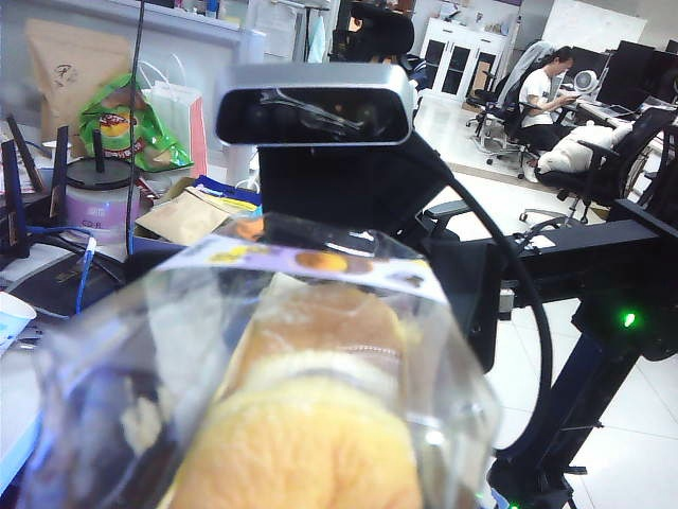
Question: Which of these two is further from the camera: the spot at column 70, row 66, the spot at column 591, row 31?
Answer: spot at column 591, row 31

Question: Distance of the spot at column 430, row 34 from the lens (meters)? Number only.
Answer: 5.3

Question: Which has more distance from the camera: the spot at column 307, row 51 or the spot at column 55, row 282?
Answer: spot at column 307, row 51

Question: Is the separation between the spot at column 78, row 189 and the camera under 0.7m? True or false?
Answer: false

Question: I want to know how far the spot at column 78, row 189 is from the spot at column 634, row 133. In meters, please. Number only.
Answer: 3.4

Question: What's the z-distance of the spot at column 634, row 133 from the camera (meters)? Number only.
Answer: 3.2

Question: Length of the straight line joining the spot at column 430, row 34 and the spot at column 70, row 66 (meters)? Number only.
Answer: 5.0

